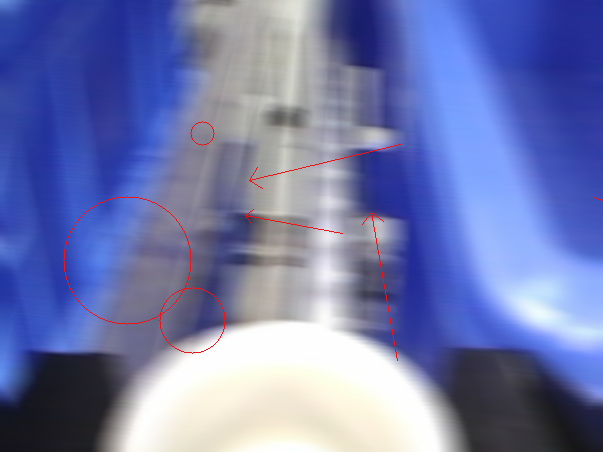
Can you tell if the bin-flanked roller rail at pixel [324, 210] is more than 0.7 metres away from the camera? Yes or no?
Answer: No
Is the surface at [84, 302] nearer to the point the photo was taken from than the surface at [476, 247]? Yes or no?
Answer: No
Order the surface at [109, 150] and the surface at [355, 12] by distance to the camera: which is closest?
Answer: The surface at [109, 150]
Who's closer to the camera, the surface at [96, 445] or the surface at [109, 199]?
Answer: The surface at [96, 445]
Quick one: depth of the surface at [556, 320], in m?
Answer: Roughly 0.128 metres
